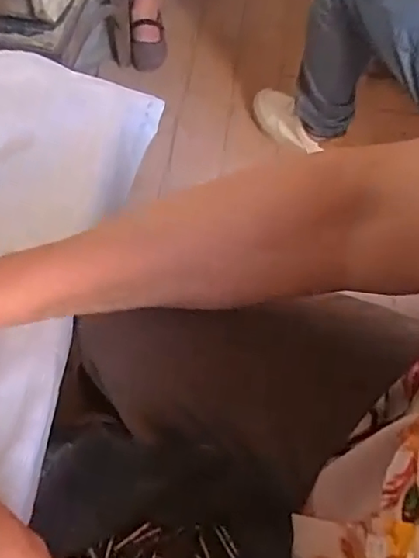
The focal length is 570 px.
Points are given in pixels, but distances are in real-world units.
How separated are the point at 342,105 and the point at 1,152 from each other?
850 mm

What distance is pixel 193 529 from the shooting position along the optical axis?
578 mm

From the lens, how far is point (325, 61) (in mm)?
997

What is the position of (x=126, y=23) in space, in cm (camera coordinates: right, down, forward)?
(-19.1, -58.7, 124.1)

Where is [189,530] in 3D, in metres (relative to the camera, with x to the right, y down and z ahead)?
(-0.023, 0.241, 0.578)

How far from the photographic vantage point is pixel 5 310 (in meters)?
0.311

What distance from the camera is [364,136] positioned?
1.463 metres

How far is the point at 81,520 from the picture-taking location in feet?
1.853

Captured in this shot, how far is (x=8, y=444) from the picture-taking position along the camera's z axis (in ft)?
1.162

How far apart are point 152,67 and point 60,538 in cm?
113.4

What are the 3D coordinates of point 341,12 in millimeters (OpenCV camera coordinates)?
(203, -416, 878)

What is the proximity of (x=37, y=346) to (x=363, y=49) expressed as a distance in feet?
2.664

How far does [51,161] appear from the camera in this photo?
1.441ft

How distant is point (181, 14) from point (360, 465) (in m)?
1.399

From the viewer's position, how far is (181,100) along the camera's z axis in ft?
4.515

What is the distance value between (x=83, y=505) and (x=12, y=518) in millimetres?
311

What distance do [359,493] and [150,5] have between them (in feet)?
4.483

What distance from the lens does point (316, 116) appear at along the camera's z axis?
1.178m
